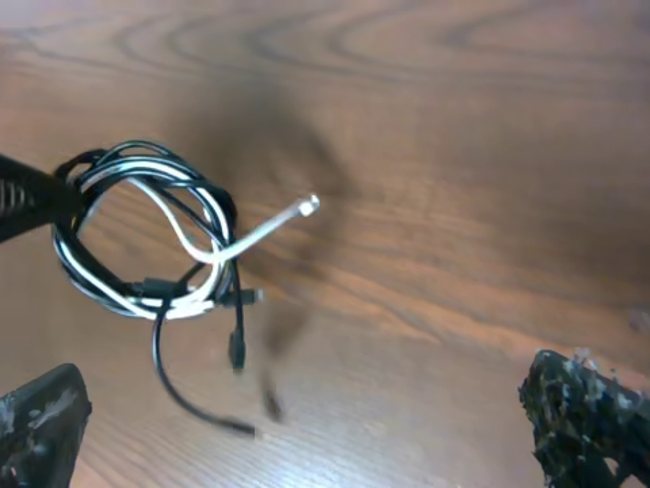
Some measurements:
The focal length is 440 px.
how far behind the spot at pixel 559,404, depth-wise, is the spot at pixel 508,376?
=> 196 mm
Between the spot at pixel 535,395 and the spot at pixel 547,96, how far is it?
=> 300 mm
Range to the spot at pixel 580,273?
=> 283 mm
